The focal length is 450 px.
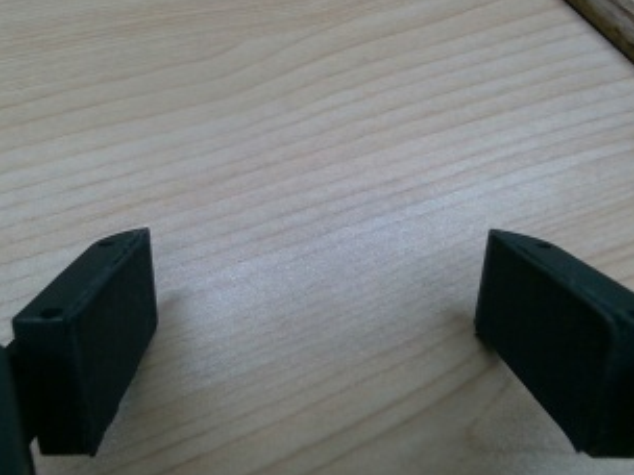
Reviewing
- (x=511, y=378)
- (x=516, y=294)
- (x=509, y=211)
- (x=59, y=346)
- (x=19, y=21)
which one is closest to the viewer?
(x=59, y=346)

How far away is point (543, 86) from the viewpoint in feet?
0.485

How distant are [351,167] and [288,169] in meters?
0.017

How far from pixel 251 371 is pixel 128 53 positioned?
11.0 centimetres

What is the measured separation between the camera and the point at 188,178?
4.76 inches

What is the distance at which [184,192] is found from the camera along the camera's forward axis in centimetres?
11.8

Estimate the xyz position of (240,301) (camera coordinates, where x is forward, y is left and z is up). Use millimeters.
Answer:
(106, 18, -15)

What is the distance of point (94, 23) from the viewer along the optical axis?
0.147 m

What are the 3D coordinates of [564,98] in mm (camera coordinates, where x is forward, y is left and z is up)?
(146, -75, 43)

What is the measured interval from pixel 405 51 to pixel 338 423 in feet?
0.384

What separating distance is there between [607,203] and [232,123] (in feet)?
0.345

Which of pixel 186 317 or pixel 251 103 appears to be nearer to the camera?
pixel 186 317

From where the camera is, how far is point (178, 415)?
93mm

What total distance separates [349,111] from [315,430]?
8.9 cm

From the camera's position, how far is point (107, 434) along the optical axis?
90 mm

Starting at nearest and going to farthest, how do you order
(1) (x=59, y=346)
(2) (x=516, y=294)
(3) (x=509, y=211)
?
1. (1) (x=59, y=346)
2. (2) (x=516, y=294)
3. (3) (x=509, y=211)

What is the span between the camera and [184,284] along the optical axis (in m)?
0.107

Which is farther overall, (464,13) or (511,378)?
(464,13)

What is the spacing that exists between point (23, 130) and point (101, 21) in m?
0.051

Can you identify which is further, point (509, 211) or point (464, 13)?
point (464, 13)

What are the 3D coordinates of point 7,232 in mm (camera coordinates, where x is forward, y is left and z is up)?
(108, 79, 1)

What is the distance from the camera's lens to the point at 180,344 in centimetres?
10.0

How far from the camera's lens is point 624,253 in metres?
0.122
